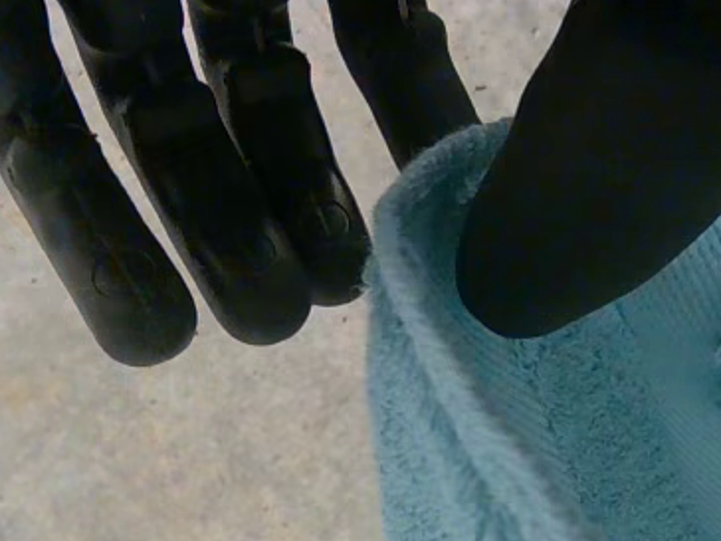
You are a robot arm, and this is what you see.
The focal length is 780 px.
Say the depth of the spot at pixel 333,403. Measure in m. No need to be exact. 0.63
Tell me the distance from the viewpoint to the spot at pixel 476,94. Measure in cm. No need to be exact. 70
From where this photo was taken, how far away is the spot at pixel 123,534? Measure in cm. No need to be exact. 60
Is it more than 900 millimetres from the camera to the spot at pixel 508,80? No
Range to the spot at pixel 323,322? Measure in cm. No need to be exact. 65
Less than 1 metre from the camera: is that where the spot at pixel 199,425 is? Yes
